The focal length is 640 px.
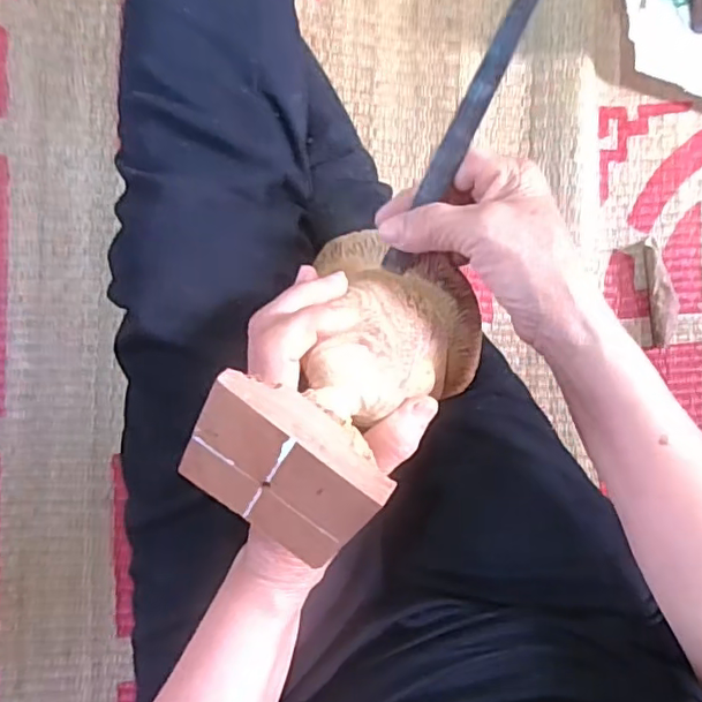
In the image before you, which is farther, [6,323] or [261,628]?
[6,323]

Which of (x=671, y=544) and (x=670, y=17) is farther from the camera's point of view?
(x=670, y=17)

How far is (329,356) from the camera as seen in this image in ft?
1.008

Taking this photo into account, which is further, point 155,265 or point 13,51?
point 13,51

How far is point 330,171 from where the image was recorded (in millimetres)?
454

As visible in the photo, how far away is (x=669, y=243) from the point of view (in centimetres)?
53.2

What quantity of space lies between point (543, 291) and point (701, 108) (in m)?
0.369

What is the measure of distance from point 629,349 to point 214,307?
8.47 inches

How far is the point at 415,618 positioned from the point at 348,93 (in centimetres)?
41.9

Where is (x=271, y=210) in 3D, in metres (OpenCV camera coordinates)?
(-0.040, -0.076, 0.381)

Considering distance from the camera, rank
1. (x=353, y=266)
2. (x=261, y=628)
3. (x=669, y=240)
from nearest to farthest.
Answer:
(x=261, y=628) → (x=353, y=266) → (x=669, y=240)

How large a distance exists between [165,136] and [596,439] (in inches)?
11.20

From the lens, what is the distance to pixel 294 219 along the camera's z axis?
390mm

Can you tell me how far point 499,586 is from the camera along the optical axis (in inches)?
14.63

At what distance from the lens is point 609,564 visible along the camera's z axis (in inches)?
14.82

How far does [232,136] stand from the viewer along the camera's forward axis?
390 mm

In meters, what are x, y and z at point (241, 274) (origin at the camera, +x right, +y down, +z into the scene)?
(-0.054, -0.038, 0.365)

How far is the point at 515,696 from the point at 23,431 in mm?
428

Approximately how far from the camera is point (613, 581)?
0.372m

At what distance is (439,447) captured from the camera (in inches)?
15.82

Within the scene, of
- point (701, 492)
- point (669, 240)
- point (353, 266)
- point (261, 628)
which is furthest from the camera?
point (669, 240)

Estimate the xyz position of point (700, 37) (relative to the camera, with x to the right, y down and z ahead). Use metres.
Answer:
(0.304, -0.268, 0.543)

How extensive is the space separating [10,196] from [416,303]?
37.6 centimetres
